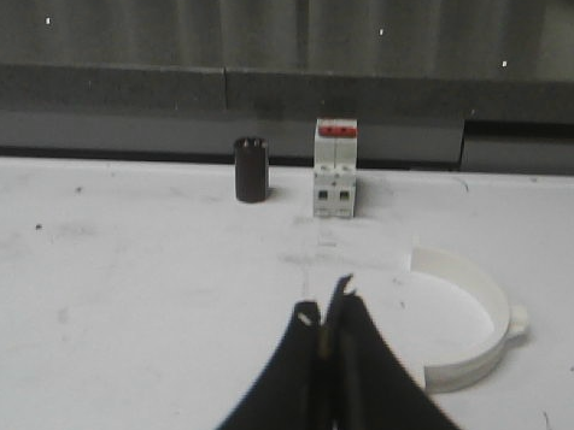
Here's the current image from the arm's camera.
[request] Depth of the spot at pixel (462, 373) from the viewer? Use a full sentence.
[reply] The z-distance from the camera to the spot at pixel (462, 373) is 34 centimeters.
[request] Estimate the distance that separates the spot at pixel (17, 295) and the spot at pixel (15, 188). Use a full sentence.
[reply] distance from the spot at pixel (17, 295) to the spot at pixel (15, 188) is roughly 16 centimeters
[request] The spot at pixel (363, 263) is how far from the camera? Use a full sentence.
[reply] In camera coordinates, the spot at pixel (363, 263) has a depth of 45 centimeters.
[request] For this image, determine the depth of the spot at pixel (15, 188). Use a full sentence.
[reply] The range from the camera to the spot at pixel (15, 188) is 55 centimeters.
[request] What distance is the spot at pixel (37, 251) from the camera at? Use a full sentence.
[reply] From where the picture was taken, the spot at pixel (37, 251) is about 47 centimeters away.
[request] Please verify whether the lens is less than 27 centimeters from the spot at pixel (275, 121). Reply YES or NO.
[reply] NO
